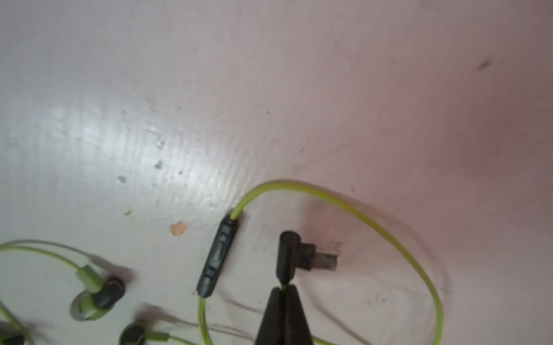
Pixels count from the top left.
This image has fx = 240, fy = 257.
Operator: Estimate depth: point (336, 257). [millimeters]
Robot: 101 mm.
Operator: How far does the camera sit from point (42, 190)? [millimeters]
Robot: 94 mm.
Operator: If I'm looking through this camera, how far away is point (166, 14)? [millimeters]
Robot: 66 mm.
Operator: Kindly provide the distance between point (38, 260) and point (467, 163). [millimeters]
Robot: 176 mm.
